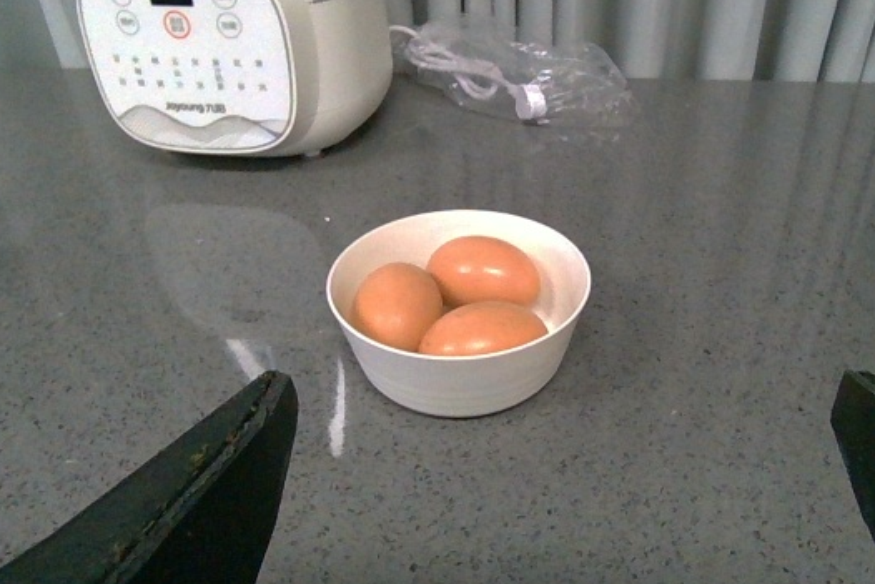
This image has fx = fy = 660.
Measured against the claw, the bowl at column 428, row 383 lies left.
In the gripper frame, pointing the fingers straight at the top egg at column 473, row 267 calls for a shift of 2.1 cm to the left and 10.3 cm down.
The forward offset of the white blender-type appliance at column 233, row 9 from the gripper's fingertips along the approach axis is 37.5 cm.
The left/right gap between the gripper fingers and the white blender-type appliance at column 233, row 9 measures 18.4 cm to the left.
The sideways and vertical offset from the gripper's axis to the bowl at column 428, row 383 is 3.7 cm to the left and 11.5 cm down.
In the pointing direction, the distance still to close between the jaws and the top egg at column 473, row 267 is 19.8 cm.
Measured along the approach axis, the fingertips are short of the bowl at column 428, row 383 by 12.8 cm.
